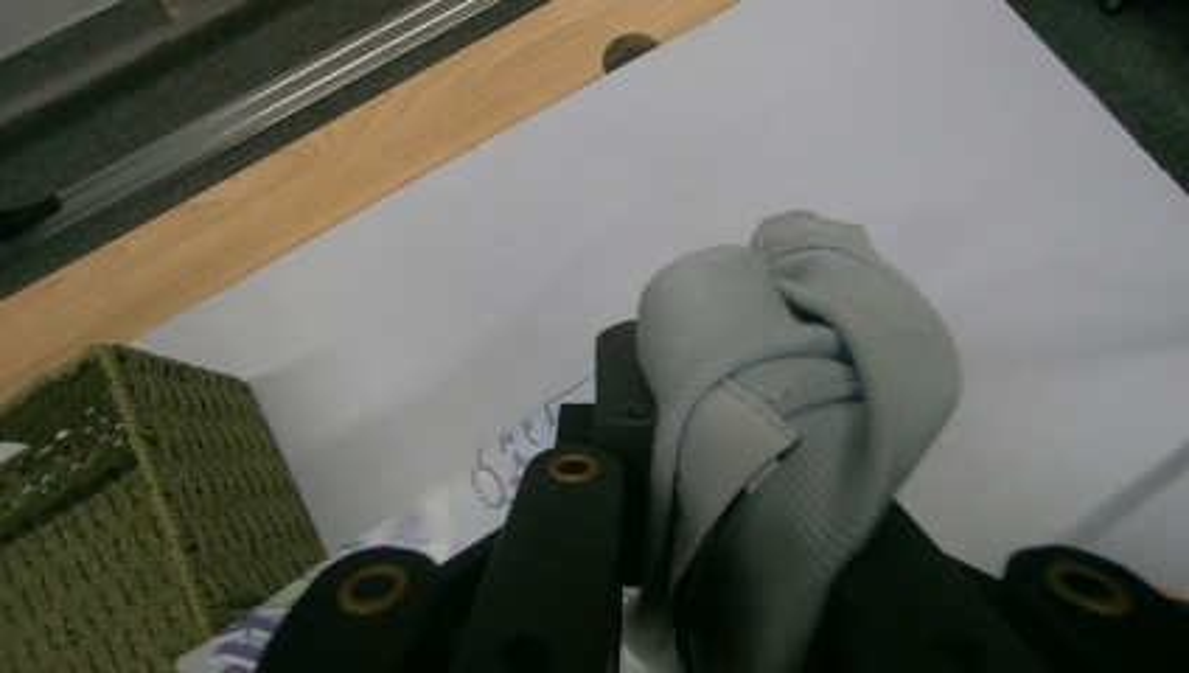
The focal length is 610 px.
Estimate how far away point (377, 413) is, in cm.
40.5
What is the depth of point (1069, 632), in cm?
5.6
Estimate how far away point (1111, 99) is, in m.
1.061
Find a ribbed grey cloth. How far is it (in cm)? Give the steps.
Position in the image: (797, 357)
Opposite edges: (656, 439), (925, 449)
Apparent span = sqrt((925 - 656)^2 + (449 - 439)^2) = 269 px
Actual span ≈ 3.1 cm
Distance = focal length * actual span / apparent span = 610 * 3.1 / 269 = 7.0 cm
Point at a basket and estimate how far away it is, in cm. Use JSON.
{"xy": [180, 562], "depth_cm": 27.2}
